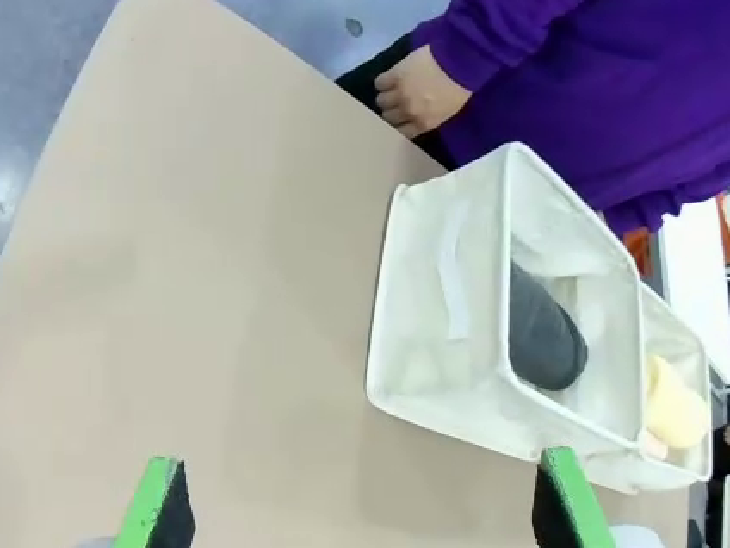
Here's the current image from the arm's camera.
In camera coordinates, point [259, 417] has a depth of 43.3 cm.
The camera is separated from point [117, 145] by 39.9 cm.
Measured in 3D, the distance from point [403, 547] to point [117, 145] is 39.4 cm.
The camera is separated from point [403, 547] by 50.1 cm.
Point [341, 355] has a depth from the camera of 50.0 cm.
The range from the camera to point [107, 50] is 40.8 cm.
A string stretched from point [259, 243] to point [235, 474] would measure 17.1 cm.
